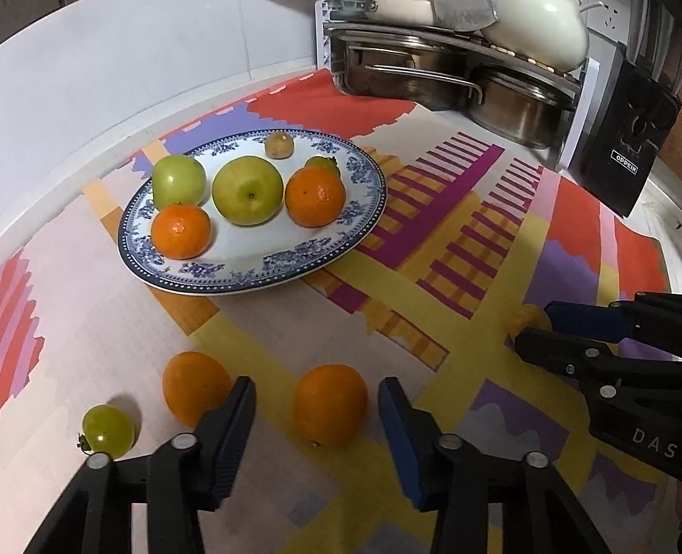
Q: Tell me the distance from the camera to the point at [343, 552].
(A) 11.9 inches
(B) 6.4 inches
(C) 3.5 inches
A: C
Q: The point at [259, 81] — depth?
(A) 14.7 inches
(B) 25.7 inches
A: A
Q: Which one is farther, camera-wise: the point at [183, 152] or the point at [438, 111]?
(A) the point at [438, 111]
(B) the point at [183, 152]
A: A
